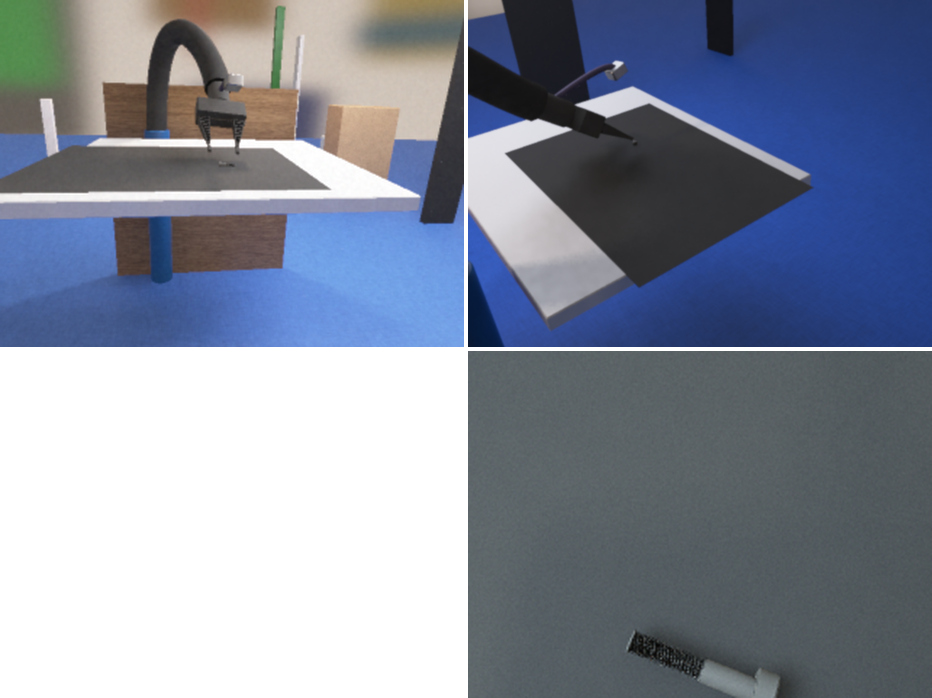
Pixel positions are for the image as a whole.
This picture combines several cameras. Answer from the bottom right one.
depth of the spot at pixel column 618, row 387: 7.3 inches.
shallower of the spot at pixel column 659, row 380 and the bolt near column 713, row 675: The bolt near column 713, row 675.
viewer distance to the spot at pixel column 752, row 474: 7.1 inches.
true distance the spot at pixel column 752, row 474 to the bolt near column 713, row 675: 2.2 inches.
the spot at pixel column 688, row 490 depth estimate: 7.0 inches.
